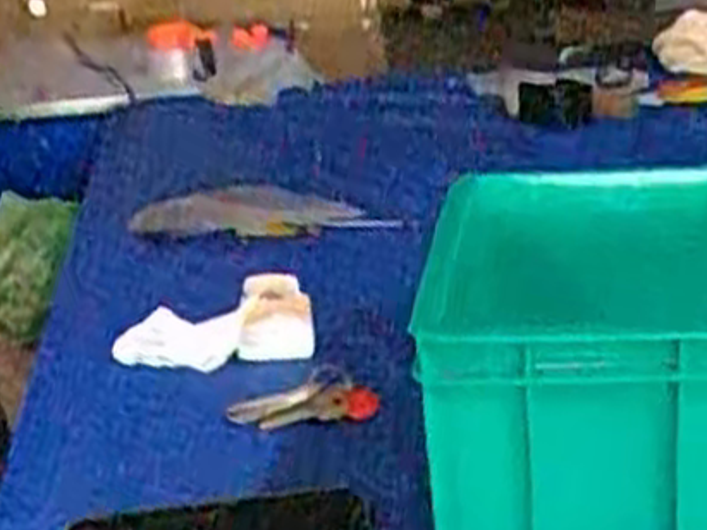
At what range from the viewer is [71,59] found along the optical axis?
7.982ft

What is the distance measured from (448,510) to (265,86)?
48.88 inches

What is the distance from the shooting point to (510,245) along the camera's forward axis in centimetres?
93.2

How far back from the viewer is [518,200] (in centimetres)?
87.5

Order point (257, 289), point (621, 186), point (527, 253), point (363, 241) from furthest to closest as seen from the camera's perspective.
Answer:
point (363, 241) > point (257, 289) > point (527, 253) > point (621, 186)

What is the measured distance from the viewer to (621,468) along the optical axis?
1.966ft

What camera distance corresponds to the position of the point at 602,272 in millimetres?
906

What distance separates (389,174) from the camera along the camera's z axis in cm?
128.9

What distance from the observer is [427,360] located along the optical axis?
1.891 feet

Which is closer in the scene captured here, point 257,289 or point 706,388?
point 706,388

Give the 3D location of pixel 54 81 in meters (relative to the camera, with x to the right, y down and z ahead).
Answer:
(-0.540, -0.331, 2.423)

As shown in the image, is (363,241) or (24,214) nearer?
(363,241)

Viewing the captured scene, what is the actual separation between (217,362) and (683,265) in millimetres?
342

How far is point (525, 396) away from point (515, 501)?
74mm

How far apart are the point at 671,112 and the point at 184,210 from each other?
32.68 inches

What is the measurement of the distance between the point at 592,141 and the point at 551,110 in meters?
0.094

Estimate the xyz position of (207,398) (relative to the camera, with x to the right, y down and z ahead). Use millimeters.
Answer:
(-108, 99, 971)

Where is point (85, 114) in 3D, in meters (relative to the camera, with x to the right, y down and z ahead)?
(-0.379, -0.213, 1.892)

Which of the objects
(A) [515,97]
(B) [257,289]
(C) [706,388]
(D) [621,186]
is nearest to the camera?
(C) [706,388]

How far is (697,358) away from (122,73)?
1.819 m

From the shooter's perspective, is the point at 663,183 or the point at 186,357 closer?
the point at 663,183

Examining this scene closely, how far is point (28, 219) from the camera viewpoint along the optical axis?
171.7 centimetres

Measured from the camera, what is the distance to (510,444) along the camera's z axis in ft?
1.950
